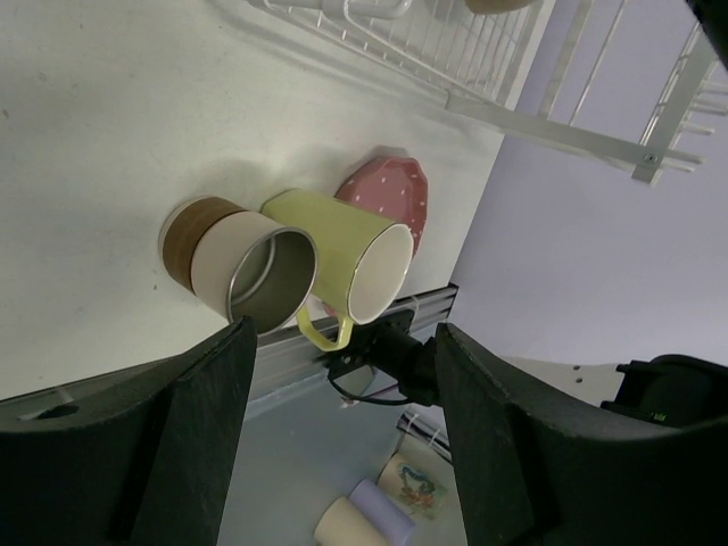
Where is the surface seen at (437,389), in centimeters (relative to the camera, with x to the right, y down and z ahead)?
(9.1, 13.8, 54.2)

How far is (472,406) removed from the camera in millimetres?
98

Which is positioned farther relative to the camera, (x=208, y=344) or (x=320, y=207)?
(x=320, y=207)

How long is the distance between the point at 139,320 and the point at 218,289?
93 millimetres

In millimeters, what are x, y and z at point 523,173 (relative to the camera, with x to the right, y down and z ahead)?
(284, -180, 781)

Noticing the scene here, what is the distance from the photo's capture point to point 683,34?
25.35 inches

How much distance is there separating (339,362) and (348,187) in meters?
0.23

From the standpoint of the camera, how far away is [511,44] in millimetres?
612

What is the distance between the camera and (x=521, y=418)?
0.07 metres

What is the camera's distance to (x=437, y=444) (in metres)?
0.89

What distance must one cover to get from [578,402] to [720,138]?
759mm

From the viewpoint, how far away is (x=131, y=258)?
0.29m

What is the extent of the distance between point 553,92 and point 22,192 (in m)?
0.52

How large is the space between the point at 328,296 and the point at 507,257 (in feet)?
1.87

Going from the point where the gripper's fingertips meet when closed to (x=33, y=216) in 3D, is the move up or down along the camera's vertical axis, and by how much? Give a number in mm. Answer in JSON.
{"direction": "up", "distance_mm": 49}

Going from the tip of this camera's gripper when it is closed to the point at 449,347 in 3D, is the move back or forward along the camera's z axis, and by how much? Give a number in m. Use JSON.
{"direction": "back", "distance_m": 0.027}

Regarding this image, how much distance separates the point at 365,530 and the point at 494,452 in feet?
2.69

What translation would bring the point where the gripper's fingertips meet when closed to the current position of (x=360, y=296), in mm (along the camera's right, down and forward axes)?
(4, -1, 206)

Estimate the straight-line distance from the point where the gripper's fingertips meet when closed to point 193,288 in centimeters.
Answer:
16.8

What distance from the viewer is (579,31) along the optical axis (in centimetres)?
48.9

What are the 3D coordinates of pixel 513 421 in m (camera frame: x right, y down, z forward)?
(0.025, 0.024, 0.072)

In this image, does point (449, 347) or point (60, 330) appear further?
point (60, 330)

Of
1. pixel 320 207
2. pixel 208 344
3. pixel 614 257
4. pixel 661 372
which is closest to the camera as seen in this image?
pixel 208 344

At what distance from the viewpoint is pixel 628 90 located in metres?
0.69

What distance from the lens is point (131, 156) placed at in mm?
262

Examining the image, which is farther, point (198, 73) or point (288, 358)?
point (288, 358)

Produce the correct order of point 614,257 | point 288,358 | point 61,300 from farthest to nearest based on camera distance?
point 614,257 → point 288,358 → point 61,300
